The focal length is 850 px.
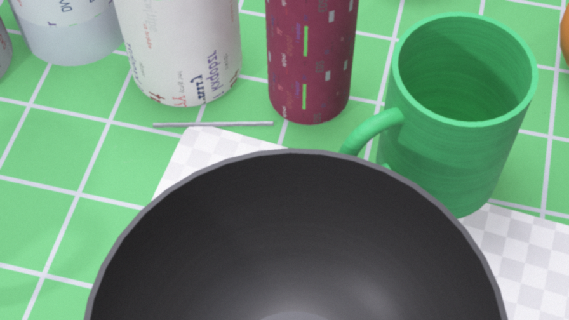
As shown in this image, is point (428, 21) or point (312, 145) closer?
point (428, 21)

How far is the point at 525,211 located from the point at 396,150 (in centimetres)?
9.9

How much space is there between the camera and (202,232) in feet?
1.490

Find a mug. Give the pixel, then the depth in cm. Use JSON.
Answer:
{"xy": [456, 87], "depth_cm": 51.2}

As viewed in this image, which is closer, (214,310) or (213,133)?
(214,310)

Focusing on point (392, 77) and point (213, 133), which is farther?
point (213, 133)

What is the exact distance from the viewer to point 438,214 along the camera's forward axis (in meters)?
0.420

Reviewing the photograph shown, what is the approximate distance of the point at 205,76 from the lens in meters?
0.526

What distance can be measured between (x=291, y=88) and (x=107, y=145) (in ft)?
0.407

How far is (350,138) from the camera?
444mm

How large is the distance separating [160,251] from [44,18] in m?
0.185

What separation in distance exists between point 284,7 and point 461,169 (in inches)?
5.07

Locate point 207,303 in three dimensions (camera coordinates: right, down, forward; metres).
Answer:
(-0.042, 0.079, 0.464)

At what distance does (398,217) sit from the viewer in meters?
0.444

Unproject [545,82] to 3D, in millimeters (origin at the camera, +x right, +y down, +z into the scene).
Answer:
(173, -51, 562)

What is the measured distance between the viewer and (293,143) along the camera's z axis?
0.538m

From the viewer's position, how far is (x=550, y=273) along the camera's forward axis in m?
0.488

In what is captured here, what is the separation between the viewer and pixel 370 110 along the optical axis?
551 millimetres
